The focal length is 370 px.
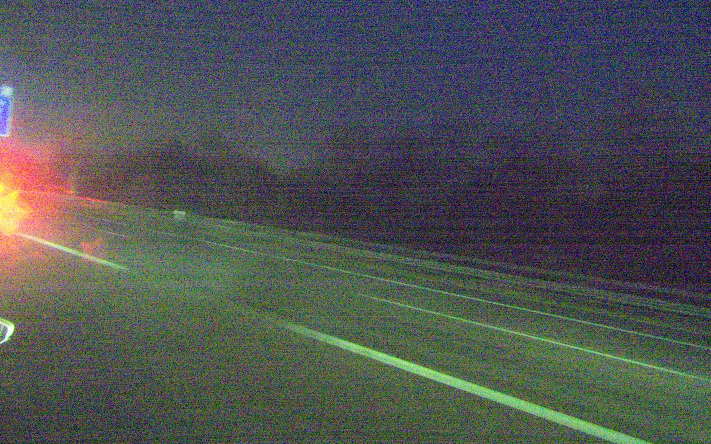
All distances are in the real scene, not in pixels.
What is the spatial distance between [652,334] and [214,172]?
114 ft

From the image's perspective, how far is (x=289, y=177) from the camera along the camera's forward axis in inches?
1334

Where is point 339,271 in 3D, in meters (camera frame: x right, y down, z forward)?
(-0.70, 1.44, 14.02)

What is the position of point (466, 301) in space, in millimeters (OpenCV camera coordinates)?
(3144, 1930, 10492)

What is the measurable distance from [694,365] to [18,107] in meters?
47.8

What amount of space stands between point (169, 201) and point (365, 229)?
22.1 meters

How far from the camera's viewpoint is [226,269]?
1033 cm

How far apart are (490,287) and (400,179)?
1500cm

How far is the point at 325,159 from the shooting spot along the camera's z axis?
27479mm

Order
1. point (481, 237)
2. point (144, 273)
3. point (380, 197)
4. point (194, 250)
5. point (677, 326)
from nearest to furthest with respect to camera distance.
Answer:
point (144, 273) < point (677, 326) < point (194, 250) < point (481, 237) < point (380, 197)

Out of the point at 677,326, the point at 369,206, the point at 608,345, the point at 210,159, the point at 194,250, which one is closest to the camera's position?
the point at 608,345

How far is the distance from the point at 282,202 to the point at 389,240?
1072 centimetres

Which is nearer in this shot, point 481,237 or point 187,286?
point 187,286

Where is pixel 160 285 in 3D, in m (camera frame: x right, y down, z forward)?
(-3.90, 1.02, 7.26)

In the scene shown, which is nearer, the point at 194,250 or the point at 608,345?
the point at 608,345

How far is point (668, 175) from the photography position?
16.2m

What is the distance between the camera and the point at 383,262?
56.9 feet

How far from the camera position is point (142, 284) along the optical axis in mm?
7047

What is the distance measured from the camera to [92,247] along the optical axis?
1076cm

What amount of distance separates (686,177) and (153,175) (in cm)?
4225

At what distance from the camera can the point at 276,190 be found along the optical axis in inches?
1233

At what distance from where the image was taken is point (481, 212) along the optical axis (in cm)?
2100

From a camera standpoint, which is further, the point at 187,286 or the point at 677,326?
the point at 677,326
